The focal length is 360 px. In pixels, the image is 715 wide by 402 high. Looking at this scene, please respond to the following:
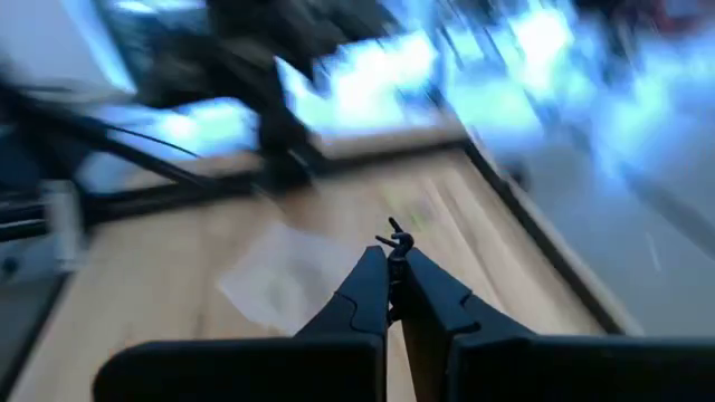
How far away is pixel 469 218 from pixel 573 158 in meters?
1.924

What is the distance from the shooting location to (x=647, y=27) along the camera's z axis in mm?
2951

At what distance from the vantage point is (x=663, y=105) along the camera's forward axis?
8.426ft

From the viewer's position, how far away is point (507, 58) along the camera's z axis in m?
3.403

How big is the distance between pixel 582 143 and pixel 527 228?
208.0 centimetres

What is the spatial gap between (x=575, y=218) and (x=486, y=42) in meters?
2.227

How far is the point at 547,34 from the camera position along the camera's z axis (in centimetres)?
331.3

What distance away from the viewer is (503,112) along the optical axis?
104.70 inches

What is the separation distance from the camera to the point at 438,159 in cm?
76.1

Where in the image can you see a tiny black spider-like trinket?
(393,237)

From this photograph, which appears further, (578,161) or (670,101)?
(670,101)

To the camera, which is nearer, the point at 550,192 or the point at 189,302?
the point at 189,302

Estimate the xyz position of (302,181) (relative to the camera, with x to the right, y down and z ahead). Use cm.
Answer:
(-12.2, -3.8, 71.1)

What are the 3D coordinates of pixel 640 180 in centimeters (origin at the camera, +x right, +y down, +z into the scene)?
(153.2, -11.4, 198.9)

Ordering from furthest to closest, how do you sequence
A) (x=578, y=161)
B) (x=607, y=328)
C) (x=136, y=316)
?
(x=578, y=161) → (x=136, y=316) → (x=607, y=328)

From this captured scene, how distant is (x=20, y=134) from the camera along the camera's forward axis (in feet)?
1.782

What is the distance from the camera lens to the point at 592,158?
2169 mm

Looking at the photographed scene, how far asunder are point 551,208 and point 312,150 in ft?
5.183
